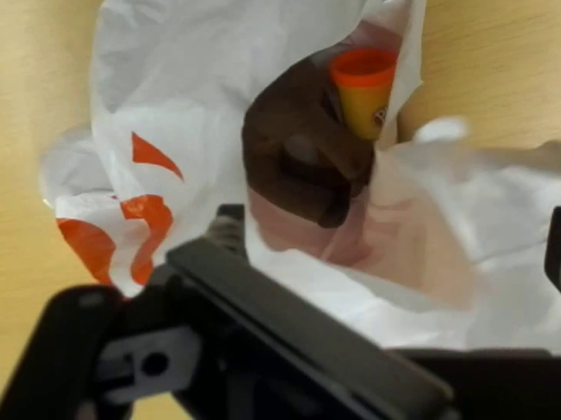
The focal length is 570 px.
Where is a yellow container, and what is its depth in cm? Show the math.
Position in the image: (363, 66)
Endpoints: (349, 128), (367, 48)
Size in pixels = sqrt((367 - 349)^2 + (128 - 48)^2) = 82 px
Physical size ≈ 5.8 cm
Depth = focal length * physical size / size in pixels = 570 * 5.8 / 82 = 40.3 cm
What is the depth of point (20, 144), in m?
0.51
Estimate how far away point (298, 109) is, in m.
0.39
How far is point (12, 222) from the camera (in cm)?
55.8
